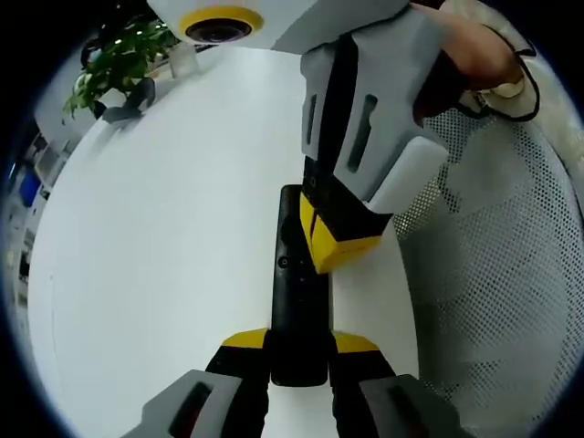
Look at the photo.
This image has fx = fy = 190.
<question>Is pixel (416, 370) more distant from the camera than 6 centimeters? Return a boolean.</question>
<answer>True</answer>
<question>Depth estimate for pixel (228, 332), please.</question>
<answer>About 12.2 centimeters.</answer>
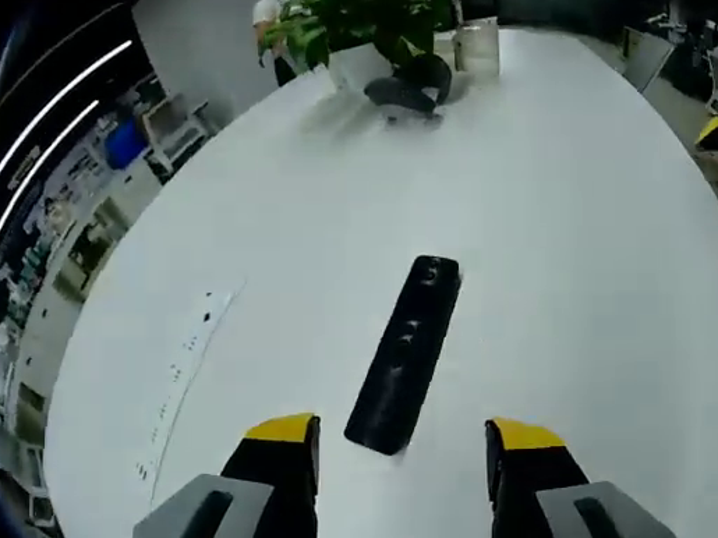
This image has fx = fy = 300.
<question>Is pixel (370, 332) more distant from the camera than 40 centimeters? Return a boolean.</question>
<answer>False</answer>
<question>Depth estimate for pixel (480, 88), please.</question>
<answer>About 43.5 centimeters.</answer>
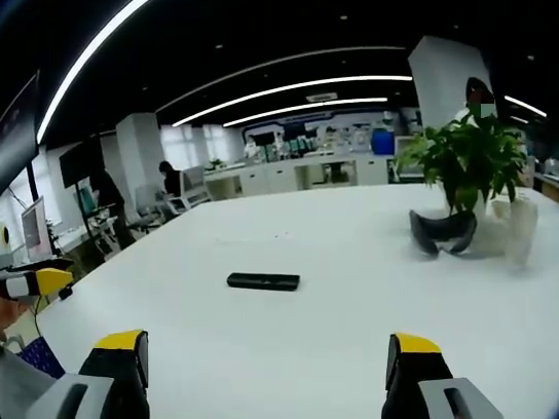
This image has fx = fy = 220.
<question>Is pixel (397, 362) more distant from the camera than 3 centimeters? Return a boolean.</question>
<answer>True</answer>
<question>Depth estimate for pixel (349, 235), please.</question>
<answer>About 54.4 centimeters.</answer>
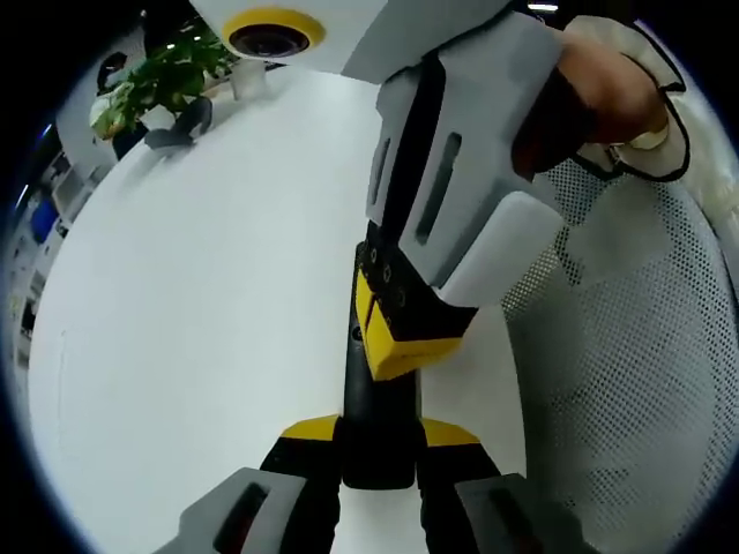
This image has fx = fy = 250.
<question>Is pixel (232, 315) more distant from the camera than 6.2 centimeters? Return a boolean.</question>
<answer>True</answer>
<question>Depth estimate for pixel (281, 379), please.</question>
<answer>About 13.3 centimeters.</answer>
